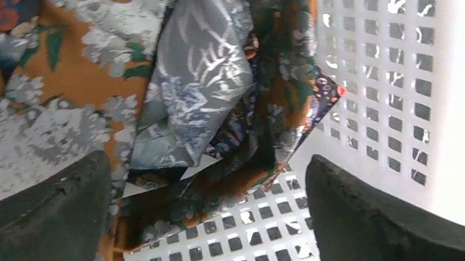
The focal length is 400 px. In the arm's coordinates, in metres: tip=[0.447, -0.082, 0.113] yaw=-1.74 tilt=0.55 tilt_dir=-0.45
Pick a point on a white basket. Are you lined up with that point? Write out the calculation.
White basket: at (407, 24)
Where the gripper would land: (197, 133)
Error right in the picture ≈ 0.079 m
Error up in the picture ≈ 0.047 m
Picture right, in the arm's axes = (cos(yaw), sin(yaw)) = (cos(-1.74), sin(-1.74)) = (-0.168, -0.986)
Picture up, in the arm's axes = (-sin(yaw), cos(yaw)) = (0.986, -0.168)
Move = error right · picture right + error up · picture up = 0.079 · (-0.168, -0.986) + 0.047 · (0.986, -0.168) = (0.033, -0.086) m
Target = tip + move = (0.447, -0.082) + (0.033, -0.086) = (0.480, -0.168) m
Length of the move = √(0.033² + (-0.086)²) = 0.092 m
Lined up (within 0.02 m)? 0.092 ≥ 0.02, so no
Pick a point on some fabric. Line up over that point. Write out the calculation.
Fabric: at (7, 11)
Where the gripper would land: (197, 133)
Error right in the picture ≈ -0.073 m
Error up in the picture ≈ 0.051 m
Picture right, in the arm's axes = (cos(yaw), sin(yaw)) = (cos(-1.74), sin(-1.74)) = (-0.168, -0.986)
Picture up, in the arm's axes = (-sin(yaw), cos(yaw)) = (0.986, -0.168)
Move = error right · picture right + error up · picture up = -0.073 · (-0.168, -0.986) + 0.051 · (0.986, -0.168) = (0.063, 0.063) m
Target = tip + move = (0.447, -0.082) + (0.063, 0.063) = (0.510, -0.019) m
Length of the move = √(0.063² + 0.063²) = 0.089 m
Lined up to begin with (within 0.02 m)? 0.089 ≥ 0.02, so no
